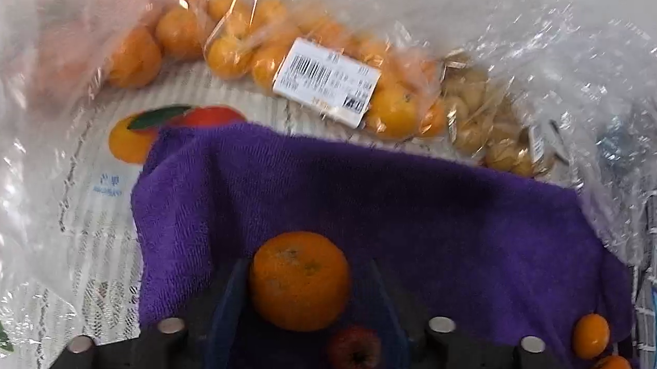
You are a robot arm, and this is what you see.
Along whichever side is longest, how long is the white barcode price label seen at (x=315, y=76)? No need to be exact. Don't use digits.
Six centimetres
Give the 3D distance separating the white barcode price label seen at (x=315, y=76) and the small red fruit seen at (x=352, y=350). No need to be exact. Don't use digits.
Fifteen centimetres
closest to cam between the large orange seen at (x=300, y=280) and the white barcode price label seen at (x=315, y=76)?
The large orange
Need the closer of the purple towel seen at (x=503, y=254) and the small red fruit seen at (x=352, y=350) to the camera.
The small red fruit
